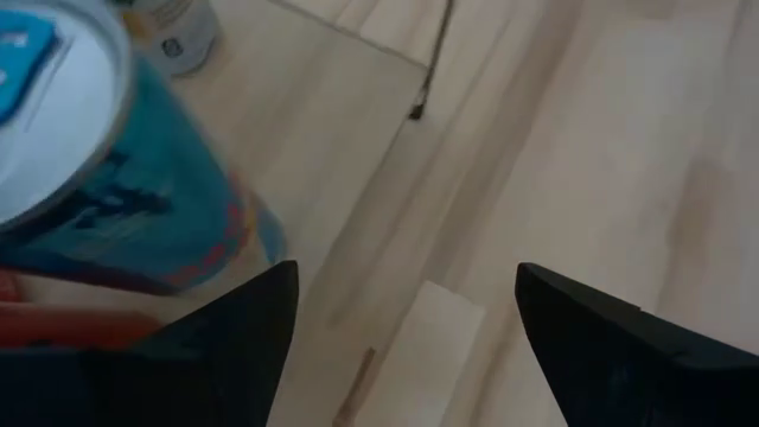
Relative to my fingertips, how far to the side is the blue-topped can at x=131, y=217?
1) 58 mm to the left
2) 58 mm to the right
1
